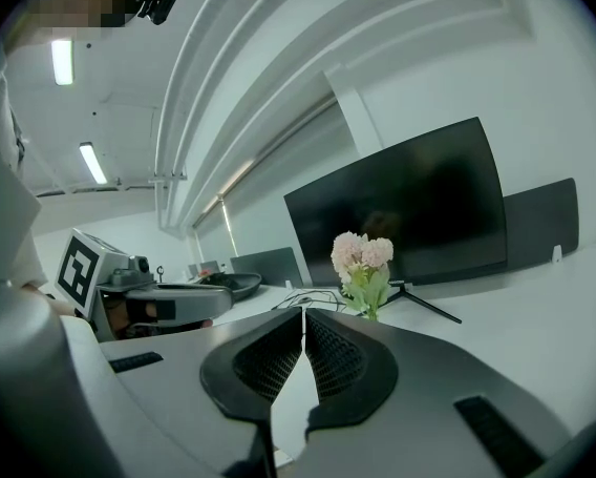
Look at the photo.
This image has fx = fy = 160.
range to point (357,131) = 20.6 inches.
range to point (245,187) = 55.4 inches.
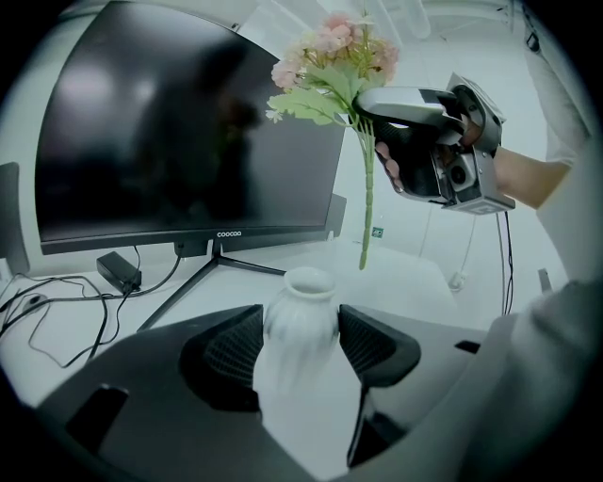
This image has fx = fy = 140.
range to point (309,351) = 3.0 inches.
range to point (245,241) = 15.8 inches.
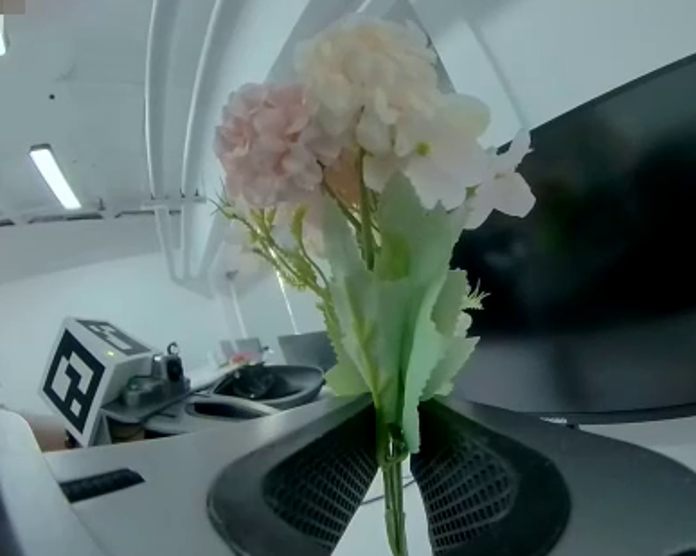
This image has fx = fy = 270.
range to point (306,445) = 2.6 inches.
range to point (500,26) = 13.6 inches.
